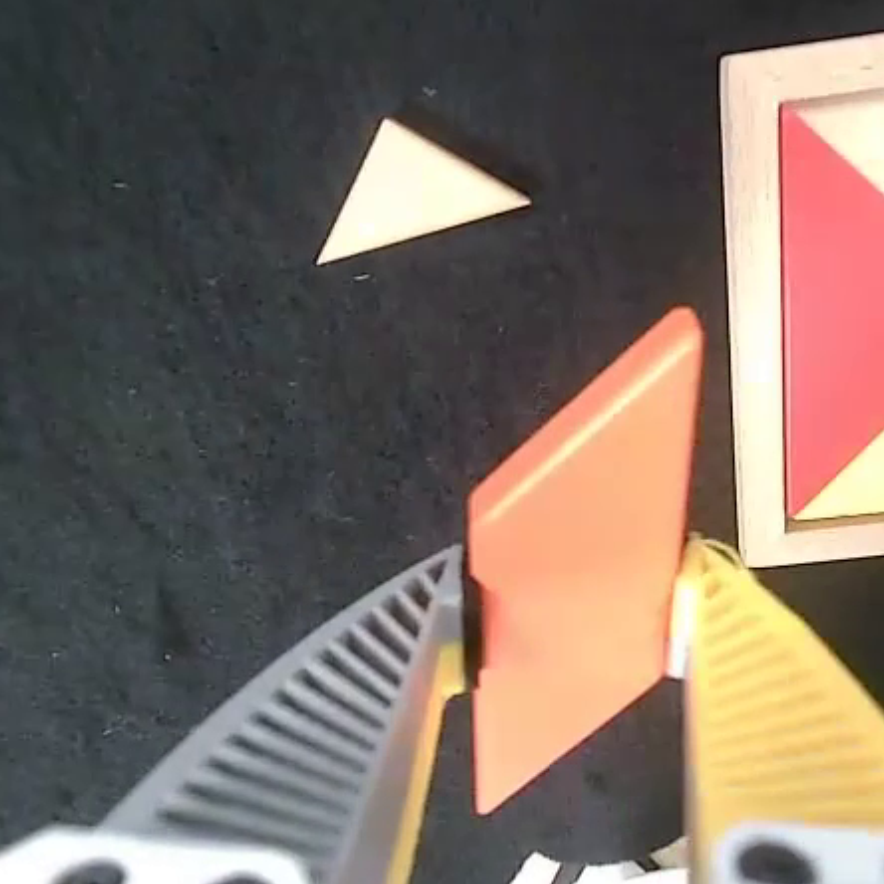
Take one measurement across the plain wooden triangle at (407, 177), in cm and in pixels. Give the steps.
Physical size ≈ 2.3 cm
Endpoints: (391, 120), (423, 233)
Size in the image = √((423 − 391)² + (233 − 120)²) = 117 px
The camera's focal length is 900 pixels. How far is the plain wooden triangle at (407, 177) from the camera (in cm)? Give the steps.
Distance = focal length × physical size ÷ size in the image = 900 × 2.3 ÷ 117 = 17.7 cm
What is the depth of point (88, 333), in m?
0.211
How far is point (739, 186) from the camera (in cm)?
18.9
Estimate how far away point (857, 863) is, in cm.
7.3
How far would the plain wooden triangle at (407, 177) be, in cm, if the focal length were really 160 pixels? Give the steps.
Distance = focal length × physical size ÷ size in the image = 160 × 2.3 ÷ 117 = 3.1 cm
